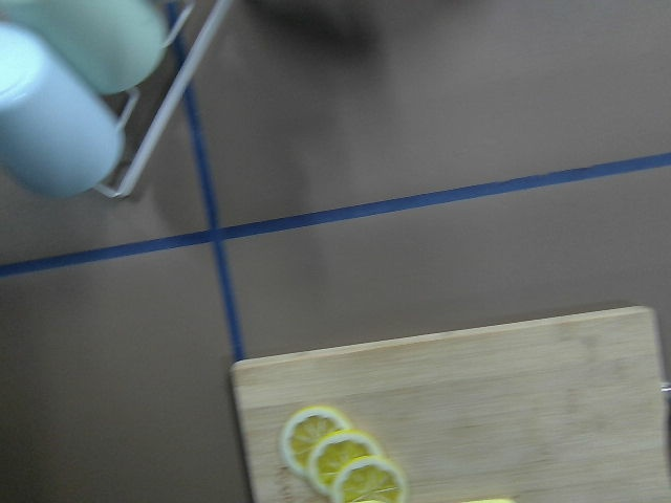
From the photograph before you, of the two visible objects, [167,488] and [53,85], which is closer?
[53,85]

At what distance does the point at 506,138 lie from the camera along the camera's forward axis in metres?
0.38

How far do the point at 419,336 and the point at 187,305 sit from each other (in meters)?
0.19

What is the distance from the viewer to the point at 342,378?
0.38 metres

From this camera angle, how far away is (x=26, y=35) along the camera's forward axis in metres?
0.25

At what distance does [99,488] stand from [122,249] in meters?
0.21

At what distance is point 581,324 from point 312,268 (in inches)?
8.35

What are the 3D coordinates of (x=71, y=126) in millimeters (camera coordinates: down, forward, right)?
(-72, 274, -149)

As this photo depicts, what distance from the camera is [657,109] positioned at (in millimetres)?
377

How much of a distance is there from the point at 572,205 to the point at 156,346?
1.170 feet

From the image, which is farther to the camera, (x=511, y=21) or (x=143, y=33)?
(x=511, y=21)

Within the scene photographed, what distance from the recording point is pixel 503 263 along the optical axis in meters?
0.39

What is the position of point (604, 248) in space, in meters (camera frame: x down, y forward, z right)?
(-0.004, 0.385, 0.213)

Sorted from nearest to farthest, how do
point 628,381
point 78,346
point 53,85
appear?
point 53,85 < point 628,381 < point 78,346

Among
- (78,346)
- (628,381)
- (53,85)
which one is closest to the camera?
(53,85)

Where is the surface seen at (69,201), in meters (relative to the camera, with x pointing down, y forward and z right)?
(-0.043, 0.405, -0.222)

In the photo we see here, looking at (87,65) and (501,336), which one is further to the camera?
(501,336)

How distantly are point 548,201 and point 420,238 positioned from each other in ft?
0.34

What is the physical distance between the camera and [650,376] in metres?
0.37

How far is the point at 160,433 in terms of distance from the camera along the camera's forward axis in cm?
40.9

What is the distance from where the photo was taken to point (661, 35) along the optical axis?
0.37 meters

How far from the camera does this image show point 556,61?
0.38 metres

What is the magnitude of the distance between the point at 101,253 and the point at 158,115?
0.406 ft
